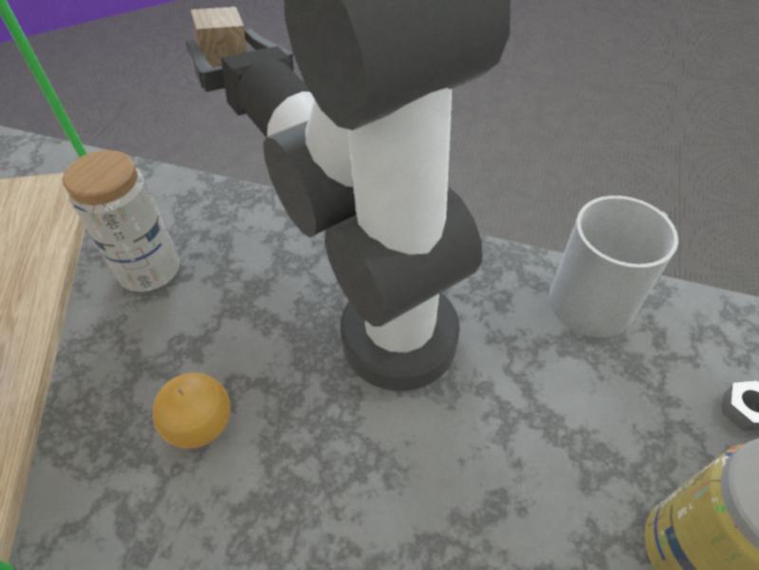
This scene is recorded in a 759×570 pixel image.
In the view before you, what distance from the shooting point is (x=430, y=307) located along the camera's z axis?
49.3cm

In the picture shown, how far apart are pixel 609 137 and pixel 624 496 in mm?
2045

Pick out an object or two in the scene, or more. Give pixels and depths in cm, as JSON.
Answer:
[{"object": "cube", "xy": [218, 33], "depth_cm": 60.3}, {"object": "mug", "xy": [602, 281], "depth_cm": 51.6}]

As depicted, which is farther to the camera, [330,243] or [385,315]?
[330,243]

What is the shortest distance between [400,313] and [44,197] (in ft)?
1.678

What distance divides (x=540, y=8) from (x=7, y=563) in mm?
3151

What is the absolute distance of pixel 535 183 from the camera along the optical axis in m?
2.076

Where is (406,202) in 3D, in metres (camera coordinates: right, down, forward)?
(0.019, -0.056, 0.384)

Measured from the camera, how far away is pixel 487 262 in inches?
25.31

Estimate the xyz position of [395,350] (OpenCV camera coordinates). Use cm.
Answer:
(1.5, 6.1, 52.9)

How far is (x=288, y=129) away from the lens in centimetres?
45.8

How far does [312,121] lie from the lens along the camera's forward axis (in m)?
0.407

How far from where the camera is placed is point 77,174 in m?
0.522

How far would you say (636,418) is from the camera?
0.525 meters

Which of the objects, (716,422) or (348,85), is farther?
(716,422)

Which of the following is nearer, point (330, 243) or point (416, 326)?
point (330, 243)

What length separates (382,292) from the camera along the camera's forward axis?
0.417 m

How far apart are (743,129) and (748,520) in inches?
95.21
